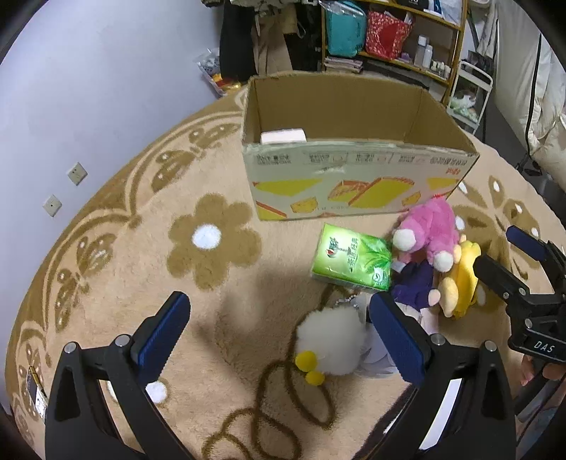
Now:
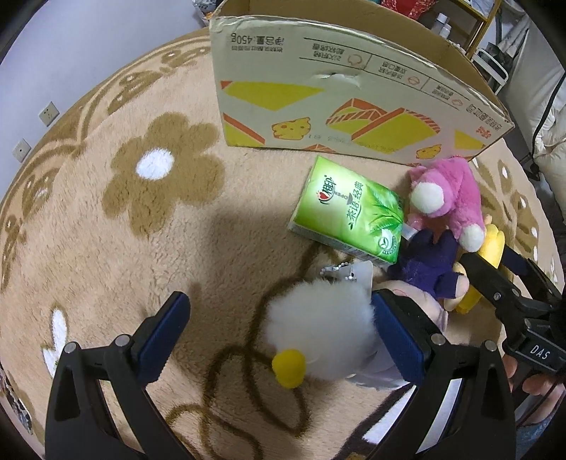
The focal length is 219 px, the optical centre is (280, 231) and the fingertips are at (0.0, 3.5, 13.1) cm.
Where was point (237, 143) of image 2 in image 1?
[267, 218]
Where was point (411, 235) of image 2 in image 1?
[401, 267]
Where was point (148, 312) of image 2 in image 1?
[214, 342]
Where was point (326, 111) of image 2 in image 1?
[326, 191]
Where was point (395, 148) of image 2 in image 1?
[384, 203]
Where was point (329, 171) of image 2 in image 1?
[333, 234]
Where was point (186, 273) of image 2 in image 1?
[243, 313]
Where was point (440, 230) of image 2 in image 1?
[420, 260]
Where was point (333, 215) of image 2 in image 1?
[338, 264]
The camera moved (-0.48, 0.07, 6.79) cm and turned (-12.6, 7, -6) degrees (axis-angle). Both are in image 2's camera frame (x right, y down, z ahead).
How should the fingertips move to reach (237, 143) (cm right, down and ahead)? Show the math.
Match in image 1: (267, 218)
Lens distortion: too large to triangulate
Depth by eye ≈ 16.0 cm
Right of the camera ≈ -3.3 cm
Down from the camera ≈ -6.9 cm
From the fingertips = (right, down, depth) - fingertips = (-3.3, -6.9, 16.0) - (0.0, 3.5, 13.1) = (-3.3, -10.4, 2.9) cm
Between the fingers? no
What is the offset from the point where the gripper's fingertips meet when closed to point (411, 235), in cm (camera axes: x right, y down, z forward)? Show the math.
Match in image 1: (401, 267)
Lens distortion: large, but it mostly cancels out here
Without the rotation = (401, 267) rotated by (12.6, -7, 6) degrees = (365, 228)
Disparity in x = 365 - 411 = -46 px
Pixels from centre = 365 - 280 = 85 px
Depth = (focal length · move right - pixels from centre · move ahead) / disparity = (219 · (-0.48) - 85 · 6.79) / (-46) = (-105.12 - 577.15) / (-46) = -682.27 / (-46) = 14.8 cm
Right of the camera ≈ 10.3 cm
Down from the camera ≈ 0.3 cm
From the fingertips = (right, down, depth) - fingertips = (10.3, 0.3, 14.8) - (0.0, 3.5, 13.1) = (10.3, -3.2, 1.7) cm
Between the fingers? no
